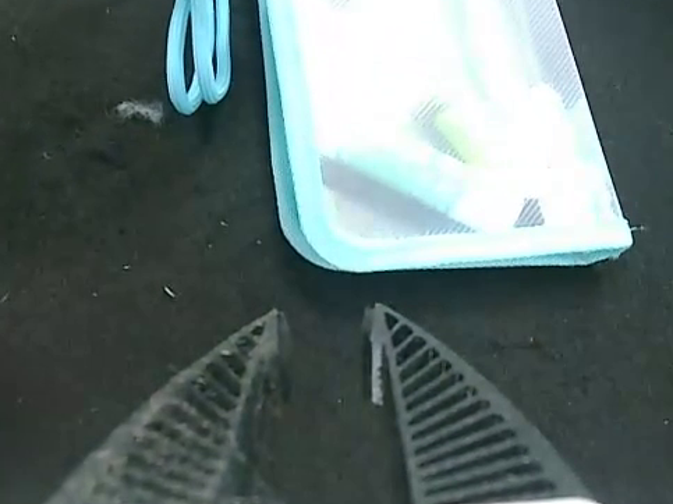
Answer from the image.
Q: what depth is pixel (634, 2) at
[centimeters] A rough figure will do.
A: 33cm
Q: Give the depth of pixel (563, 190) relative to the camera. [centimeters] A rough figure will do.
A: 26cm
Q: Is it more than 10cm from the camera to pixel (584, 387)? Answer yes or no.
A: yes
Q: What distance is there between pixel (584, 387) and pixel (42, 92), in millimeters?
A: 228mm
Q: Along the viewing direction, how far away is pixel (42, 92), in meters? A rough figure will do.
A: 0.23m
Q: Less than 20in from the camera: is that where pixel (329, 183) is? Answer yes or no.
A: yes
